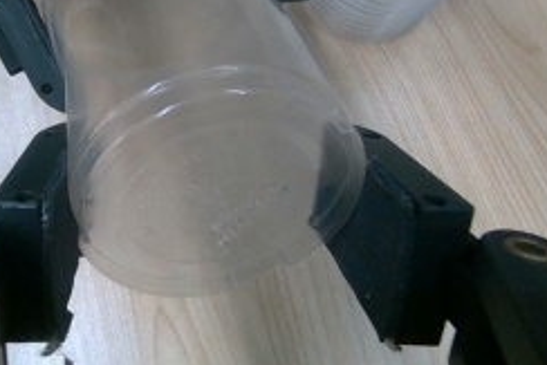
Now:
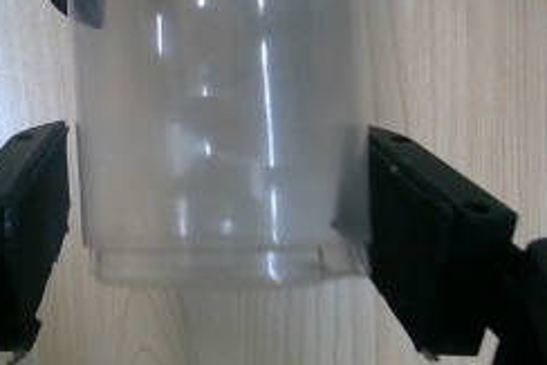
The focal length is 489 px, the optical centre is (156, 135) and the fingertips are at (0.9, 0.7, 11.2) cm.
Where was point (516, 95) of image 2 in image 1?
[501, 160]
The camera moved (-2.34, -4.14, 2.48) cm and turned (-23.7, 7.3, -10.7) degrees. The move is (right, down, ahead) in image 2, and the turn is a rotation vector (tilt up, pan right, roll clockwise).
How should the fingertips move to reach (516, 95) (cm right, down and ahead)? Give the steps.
Same point in image 1: (501, 160)
Lens distortion: small
With the camera's turn undone = (501, 160) rotated by (23.7, -7.3, 10.7) degrees = (434, 15)
Parallax in x = 434 - 516 = -82 px
Pixels from centre = 434 - 156 = 278 px
Depth = (focal length × move right - pixels from centre × move ahead) / parallax = (489 × (-2.34) - 278 × 2.48) / (-82) = (-1144.26 - 689.44) / (-82) = -1833.7 / (-82) = 22.4 cm
Right of the camera ≈ 16.7 cm
Down from the camera ≈ -1.9 cm
From the fingertips = (right, down, depth) - fingertips = (16.7, -1.9, 22.4) - (0.9, 0.7, 11.2) = (15.8, -2.6, 11.2) cm
Would closing now pinch that exact spot? no
